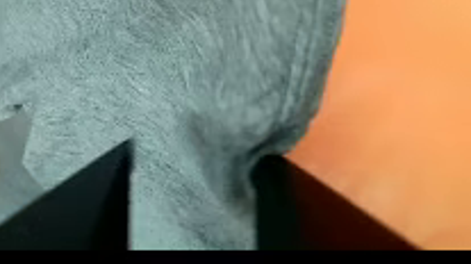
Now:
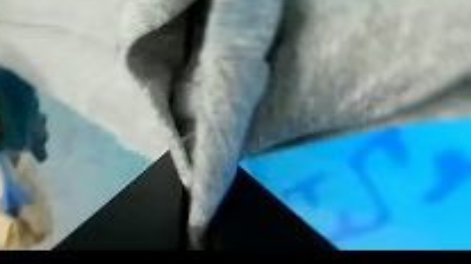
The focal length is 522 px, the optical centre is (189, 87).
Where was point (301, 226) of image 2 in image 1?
on the gripper
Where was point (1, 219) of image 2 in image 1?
out of view
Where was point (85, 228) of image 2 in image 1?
on the gripper
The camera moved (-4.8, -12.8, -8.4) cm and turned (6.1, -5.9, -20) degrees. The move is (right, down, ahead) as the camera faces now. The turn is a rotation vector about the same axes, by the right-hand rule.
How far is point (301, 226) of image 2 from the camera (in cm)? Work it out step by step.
Same point in image 1: it moves with the camera, so can't triangulate
Estimated depth ≈ 15.3 cm
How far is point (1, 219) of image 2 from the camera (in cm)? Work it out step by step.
Same point in image 1: out of view, so can't triangulate
Estimated depth ≈ 80.3 cm
